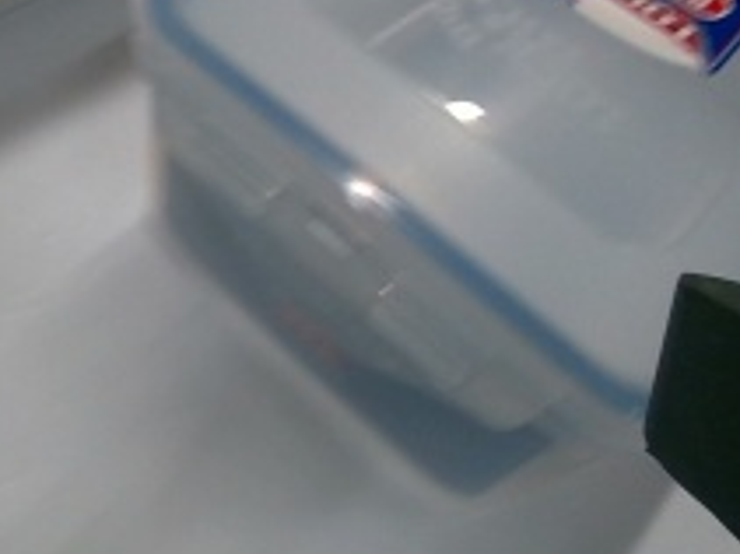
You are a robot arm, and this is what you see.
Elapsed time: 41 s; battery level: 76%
Operator: I'd like to know the distance between the spot at pixel <313, 464> and the box at <562, 124>. I need it in inches. Just the number.
Robot: 3.3
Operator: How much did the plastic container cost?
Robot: The photo can't tell.
Operator: the depth at the spot at pixel <654, 422> in inches? Just the number.
Robot: 3.8
Operator: Say the depth of the spot at pixel <447, 226>. I need it in inches. Just the number.
Robot: 4.9
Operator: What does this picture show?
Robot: A blurry close-up shows a clear plastic container with a blue-edged lid on a pale surface, with a dark gripper part at the right edge.
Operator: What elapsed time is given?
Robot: The elapsed time is 41 s.
Operator: Which would the camera see as farther away: the spot at pixel <201, 355> or the box at <562, 124>?
Robot: spot at pixel <201, 355>
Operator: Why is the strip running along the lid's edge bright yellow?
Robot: The strip along the lid's edge is blue, not yellow.
